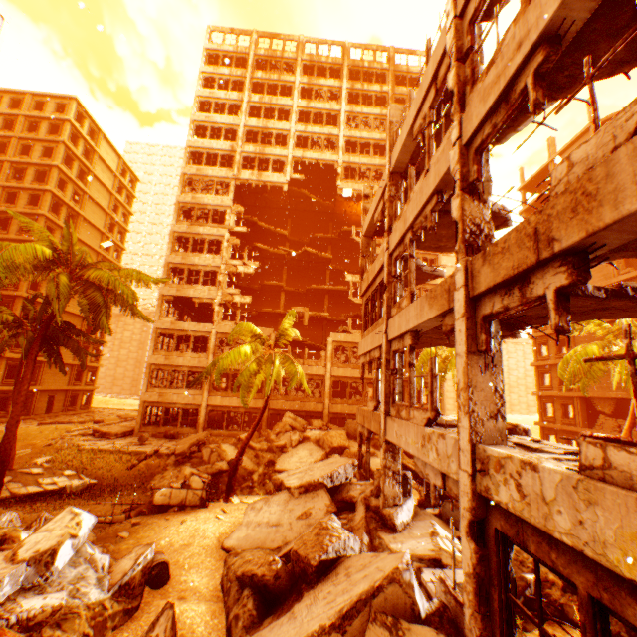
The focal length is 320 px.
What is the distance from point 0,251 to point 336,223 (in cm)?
3014

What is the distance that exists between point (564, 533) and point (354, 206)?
113 ft

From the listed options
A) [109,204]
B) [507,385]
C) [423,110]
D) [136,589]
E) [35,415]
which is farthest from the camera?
[507,385]

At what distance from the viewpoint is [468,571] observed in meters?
4.70

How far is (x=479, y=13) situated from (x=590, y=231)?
5.95m

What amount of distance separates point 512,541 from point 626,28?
22.6 ft

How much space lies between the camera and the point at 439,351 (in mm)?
24656

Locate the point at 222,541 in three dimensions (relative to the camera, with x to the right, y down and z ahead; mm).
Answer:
(-2917, 6785, 9672)

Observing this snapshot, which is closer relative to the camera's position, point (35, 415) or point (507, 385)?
point (35, 415)

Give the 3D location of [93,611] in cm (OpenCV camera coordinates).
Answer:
(-403, 523, 569)

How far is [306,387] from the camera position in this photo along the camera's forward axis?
17.2 m

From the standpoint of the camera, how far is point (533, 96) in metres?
4.30

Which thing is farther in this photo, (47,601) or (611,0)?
(47,601)

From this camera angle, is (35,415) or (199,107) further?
(35,415)

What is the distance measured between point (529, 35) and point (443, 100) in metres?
4.98

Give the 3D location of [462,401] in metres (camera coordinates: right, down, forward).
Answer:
(2.36, 1.36, 5.22)

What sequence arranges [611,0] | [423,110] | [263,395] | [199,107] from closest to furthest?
[611,0], [423,110], [263,395], [199,107]

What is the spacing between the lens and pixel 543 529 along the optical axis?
3.45 m

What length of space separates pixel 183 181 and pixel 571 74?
105 ft

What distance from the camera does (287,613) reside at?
580 cm

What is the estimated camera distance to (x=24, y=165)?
3531 cm

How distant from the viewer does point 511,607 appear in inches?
169

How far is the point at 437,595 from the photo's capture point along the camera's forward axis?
591 centimetres
